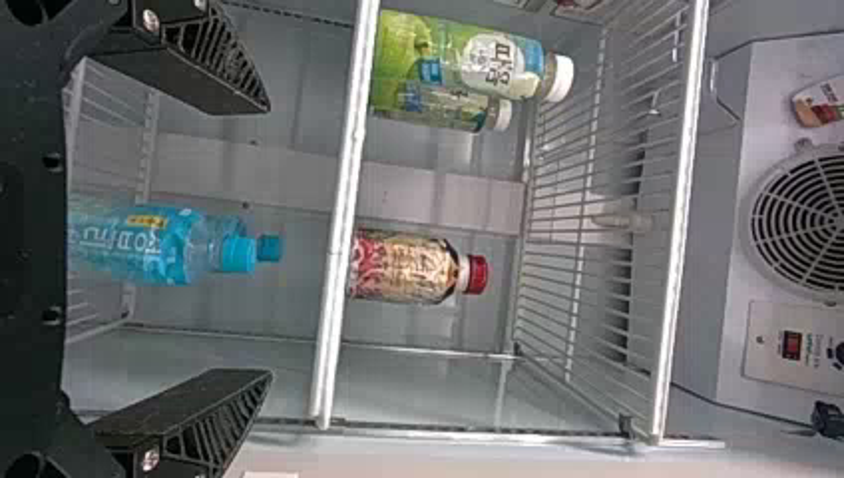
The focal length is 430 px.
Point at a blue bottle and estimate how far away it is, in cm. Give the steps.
Position in the image: (154, 243)
Edge pixels: (156, 284), (165, 205)
Span in the image = sqrt((165 - 156)^2 + (284 - 205)^2) = 80 px
Actual span ≈ 6.3 cm
Distance = focal length * actual span / span in the image = 430 * 6.3 / 80 = 33.9 cm
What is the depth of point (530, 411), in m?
0.452
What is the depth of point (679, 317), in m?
0.614
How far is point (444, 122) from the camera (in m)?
0.526
